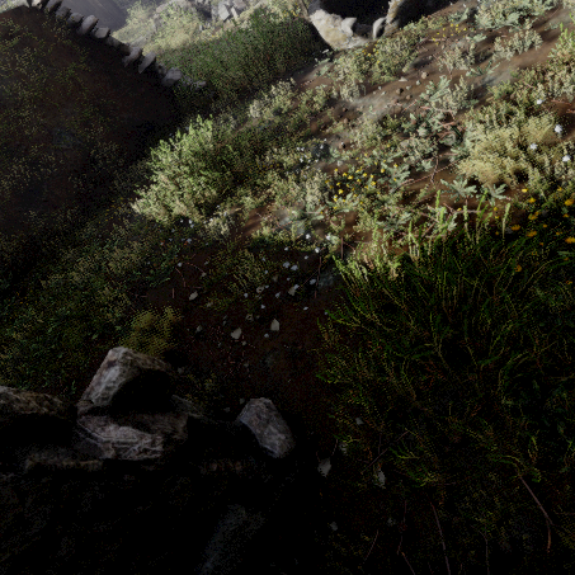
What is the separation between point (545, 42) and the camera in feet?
14.9

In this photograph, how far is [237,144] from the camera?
228 inches

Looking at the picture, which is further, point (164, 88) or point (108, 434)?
point (164, 88)

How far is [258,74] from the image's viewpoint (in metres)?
7.35

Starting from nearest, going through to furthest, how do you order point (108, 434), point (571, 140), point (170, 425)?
point (108, 434) → point (170, 425) → point (571, 140)

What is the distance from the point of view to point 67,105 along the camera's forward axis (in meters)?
6.44

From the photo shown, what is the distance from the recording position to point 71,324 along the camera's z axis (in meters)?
4.61

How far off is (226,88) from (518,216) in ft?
17.8

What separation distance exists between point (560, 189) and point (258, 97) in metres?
5.22

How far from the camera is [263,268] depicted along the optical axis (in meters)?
4.05

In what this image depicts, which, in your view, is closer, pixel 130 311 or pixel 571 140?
pixel 571 140

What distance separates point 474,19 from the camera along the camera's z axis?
566cm

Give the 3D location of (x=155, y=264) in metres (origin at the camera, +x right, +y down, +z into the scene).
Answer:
(-1.63, -0.28, 4.94)

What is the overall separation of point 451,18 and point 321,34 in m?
2.07

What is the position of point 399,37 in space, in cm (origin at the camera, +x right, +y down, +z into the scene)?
(170, -382, 619)

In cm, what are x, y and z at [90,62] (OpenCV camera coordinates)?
(-331, -377, 661)

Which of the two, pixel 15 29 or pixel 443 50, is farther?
pixel 15 29

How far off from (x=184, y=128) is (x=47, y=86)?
223cm

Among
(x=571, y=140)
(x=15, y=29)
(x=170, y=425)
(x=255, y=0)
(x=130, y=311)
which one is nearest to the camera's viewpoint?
(x=170, y=425)

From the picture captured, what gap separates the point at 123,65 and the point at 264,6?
583 cm

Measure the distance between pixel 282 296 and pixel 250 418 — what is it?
1.51m

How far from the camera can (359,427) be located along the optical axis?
280 cm

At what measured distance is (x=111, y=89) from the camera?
267 inches
